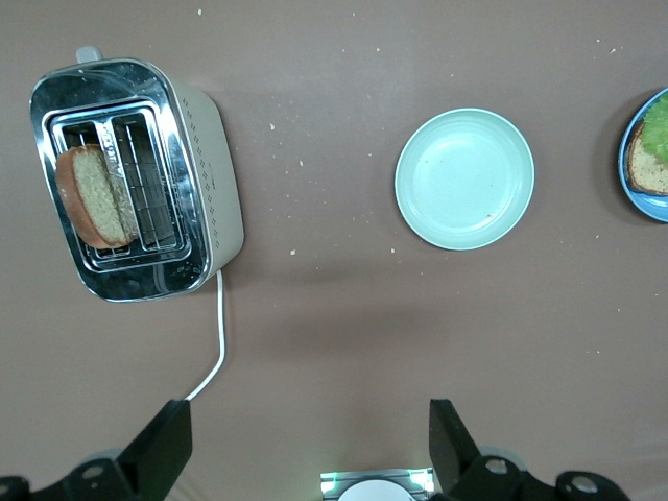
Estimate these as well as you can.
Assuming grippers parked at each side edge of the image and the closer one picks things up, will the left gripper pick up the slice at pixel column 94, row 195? yes
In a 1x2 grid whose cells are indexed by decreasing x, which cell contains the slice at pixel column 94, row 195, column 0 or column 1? column 1
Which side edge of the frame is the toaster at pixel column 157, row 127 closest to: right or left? left
